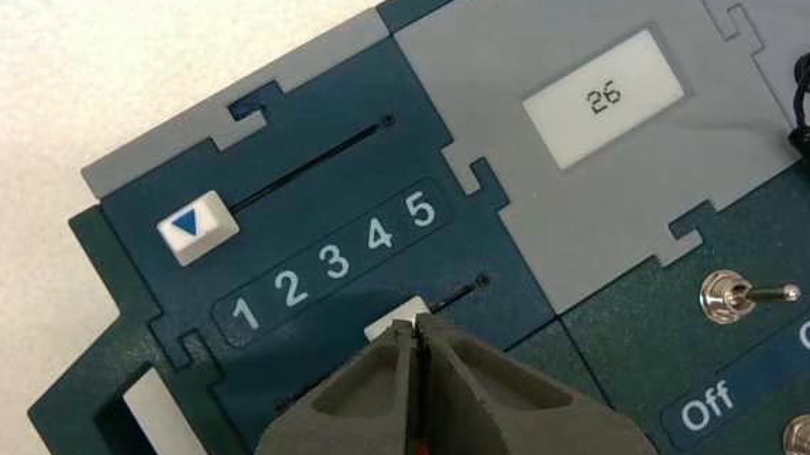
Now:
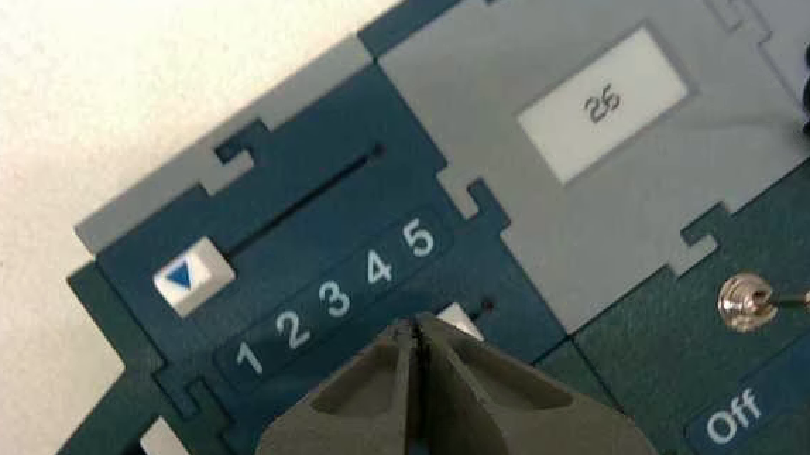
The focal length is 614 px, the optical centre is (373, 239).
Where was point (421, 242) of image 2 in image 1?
[422, 213]
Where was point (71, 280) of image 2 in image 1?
[73, 222]
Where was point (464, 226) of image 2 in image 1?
[465, 202]
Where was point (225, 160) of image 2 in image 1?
[237, 117]
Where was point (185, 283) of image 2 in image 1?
[190, 231]
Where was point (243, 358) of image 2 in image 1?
[239, 313]
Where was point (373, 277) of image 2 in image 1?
[373, 243]
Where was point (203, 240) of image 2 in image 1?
[210, 193]
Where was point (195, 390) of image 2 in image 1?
[189, 342]
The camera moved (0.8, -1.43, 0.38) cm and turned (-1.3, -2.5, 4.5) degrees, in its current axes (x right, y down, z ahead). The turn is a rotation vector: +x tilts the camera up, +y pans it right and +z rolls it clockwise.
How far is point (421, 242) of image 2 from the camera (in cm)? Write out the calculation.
In image 1: (422, 213)
Lens distortion: small
With the camera's turn undone = (422, 213) rotated by (1.3, 2.5, -4.5) degrees = (446, 194)
Disparity in y = 194 − 242 = -48 px
Pixels from centre = 194 − 239 = -45 px
Depth = (focal length × move down − pixels from centre × move ahead) ÷ disparity = (614 × (-1.43) − (-45) × 0.38) ÷ (-48) = (-878.02 − (-17.1)) ÷ (-48) = -860.92 ÷ (-48) = 17.9 cm
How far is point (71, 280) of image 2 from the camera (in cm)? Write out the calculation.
In image 1: (73, 222)
Lens distortion: small
With the camera's turn undone = (73, 222) rotated by (1.3, 2.5, -4.5) degrees = (104, 231)
Disparity in y = 231 − 280 = -49 px
Pixels from centre = 231 − 239 = -8 px
Depth = (focal length × move down − pixels from centre × move ahead) ÷ disparity = (614 × (-1.43) − (-8) × 0.38) ÷ (-49) = (-878.02 − (-3.04)) ÷ (-49) = -874.98 ÷ (-49) = 17.9 cm
